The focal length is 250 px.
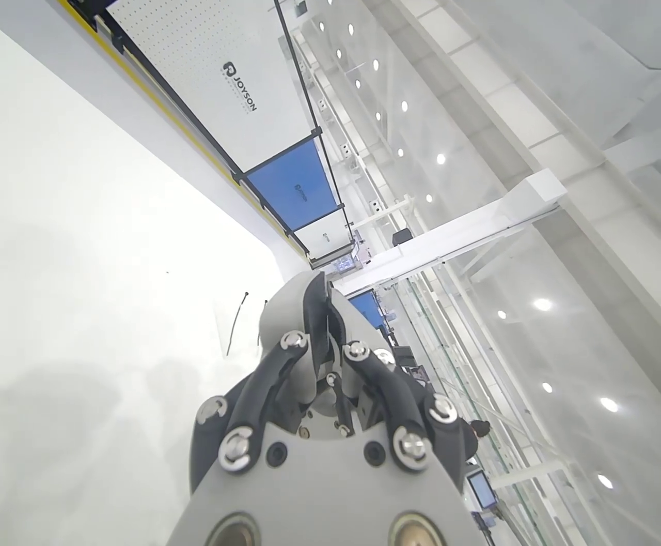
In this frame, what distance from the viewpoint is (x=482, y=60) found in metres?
2.422

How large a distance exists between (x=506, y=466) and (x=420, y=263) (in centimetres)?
414.5

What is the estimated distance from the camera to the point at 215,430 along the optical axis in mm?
70

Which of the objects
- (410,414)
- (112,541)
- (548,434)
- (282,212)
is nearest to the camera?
(410,414)

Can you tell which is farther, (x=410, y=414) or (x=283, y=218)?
(x=283, y=218)

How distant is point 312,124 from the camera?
189.5cm

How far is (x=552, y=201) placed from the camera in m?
1.978

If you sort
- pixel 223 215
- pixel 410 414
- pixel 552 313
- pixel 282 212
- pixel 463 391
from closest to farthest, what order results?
pixel 410 414, pixel 223 215, pixel 282 212, pixel 552 313, pixel 463 391

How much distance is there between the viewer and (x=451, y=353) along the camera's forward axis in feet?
15.348

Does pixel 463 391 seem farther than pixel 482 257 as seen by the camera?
Yes

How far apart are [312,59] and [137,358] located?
23.417 feet

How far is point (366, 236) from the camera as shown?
15.098ft

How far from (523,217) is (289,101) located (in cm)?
233.6

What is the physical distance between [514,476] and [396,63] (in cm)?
674.4

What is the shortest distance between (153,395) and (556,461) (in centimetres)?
516.4

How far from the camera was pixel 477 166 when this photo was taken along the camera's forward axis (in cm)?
289.8

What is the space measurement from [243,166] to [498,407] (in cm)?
544.7

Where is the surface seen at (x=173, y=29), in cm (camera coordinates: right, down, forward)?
(-94.6, -159.5, 137.3)

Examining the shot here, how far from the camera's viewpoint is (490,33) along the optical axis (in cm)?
229.3

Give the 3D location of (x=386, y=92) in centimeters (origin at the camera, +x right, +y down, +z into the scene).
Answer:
(105.5, -348.2, 410.9)

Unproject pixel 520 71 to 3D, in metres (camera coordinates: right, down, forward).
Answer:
(1.912, -2.141, 2.203)

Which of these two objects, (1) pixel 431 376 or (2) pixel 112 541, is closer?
(2) pixel 112 541

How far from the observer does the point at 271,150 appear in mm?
1993
